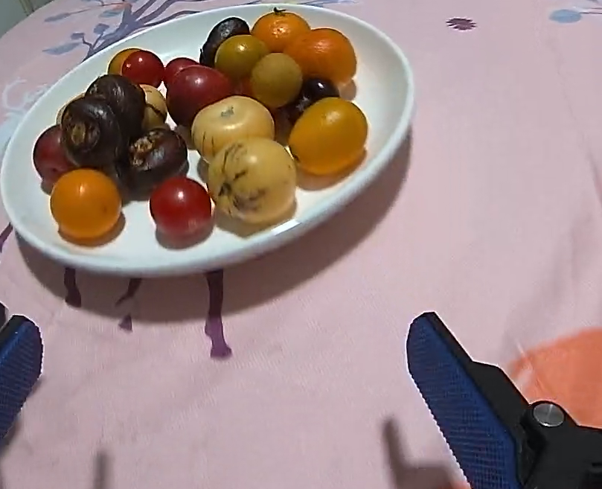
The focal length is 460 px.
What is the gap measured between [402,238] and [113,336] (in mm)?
142

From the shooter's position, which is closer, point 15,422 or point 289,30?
point 15,422

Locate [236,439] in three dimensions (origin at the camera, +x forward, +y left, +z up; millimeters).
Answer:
(161, 22, -74)

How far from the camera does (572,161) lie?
22.6 centimetres

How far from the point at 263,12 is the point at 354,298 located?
25.1 cm

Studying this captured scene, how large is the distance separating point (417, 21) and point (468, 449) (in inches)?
14.43

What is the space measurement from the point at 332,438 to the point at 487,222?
0.404 feet

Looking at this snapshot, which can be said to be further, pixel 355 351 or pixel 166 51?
pixel 166 51

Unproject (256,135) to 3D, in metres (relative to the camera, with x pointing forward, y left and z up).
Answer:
(0.226, 0.022, 0.055)

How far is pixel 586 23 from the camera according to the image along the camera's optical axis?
1.073 ft

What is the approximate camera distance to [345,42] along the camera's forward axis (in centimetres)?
25.4

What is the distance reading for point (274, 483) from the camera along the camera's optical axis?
14.8 cm

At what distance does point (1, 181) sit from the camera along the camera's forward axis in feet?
0.740

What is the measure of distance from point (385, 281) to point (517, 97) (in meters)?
0.171

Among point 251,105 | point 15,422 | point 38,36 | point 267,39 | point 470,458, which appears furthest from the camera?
point 38,36

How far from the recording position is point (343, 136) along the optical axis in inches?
8.47

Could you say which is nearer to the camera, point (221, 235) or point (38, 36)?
point (221, 235)

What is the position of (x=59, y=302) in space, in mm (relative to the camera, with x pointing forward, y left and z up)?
(211, 122, -33)

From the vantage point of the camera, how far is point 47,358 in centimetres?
19.0

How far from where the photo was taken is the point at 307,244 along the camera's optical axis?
21.9 cm

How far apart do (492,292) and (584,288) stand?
0.044 metres

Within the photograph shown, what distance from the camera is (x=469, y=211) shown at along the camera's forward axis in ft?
0.713

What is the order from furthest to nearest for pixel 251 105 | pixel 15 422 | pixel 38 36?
pixel 38 36
pixel 251 105
pixel 15 422
